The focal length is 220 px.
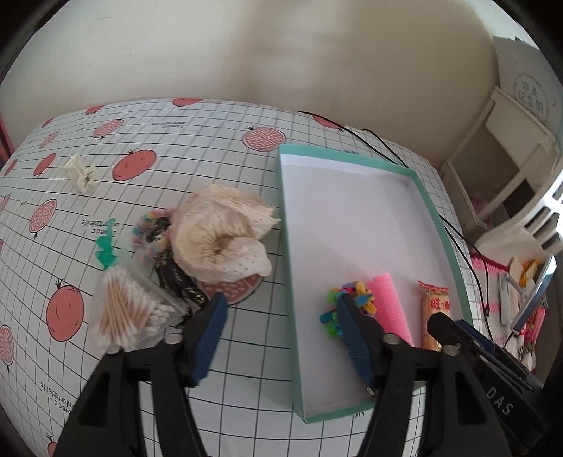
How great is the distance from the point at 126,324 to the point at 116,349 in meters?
0.09

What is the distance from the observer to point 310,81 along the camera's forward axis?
35.6 cm

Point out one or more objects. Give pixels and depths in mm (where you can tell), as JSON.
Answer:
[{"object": "pomegranate-print tabletop", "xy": [210, 148], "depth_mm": 268}, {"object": "white shelf", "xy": [510, 141]}]

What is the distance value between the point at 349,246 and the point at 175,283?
171mm

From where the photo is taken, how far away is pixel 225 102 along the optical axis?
1.118ft

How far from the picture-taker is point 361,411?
5.30 inches

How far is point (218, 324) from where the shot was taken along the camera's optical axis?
0.303 ft

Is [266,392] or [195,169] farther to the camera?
[195,169]

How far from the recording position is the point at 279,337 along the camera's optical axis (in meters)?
0.17

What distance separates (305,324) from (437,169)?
23.45 inches

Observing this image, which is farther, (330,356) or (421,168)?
(421,168)

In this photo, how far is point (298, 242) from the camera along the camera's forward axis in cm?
20.9

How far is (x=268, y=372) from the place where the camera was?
6.19 inches

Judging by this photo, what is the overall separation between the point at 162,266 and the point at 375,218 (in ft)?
0.79

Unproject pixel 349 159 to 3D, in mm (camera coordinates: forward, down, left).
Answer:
(275, -114, -97)

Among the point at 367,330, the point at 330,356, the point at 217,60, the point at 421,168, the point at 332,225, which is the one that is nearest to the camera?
the point at 367,330

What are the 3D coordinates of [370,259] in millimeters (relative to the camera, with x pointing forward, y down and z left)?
(217, 20, -96)

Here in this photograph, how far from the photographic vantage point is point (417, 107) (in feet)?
1.16
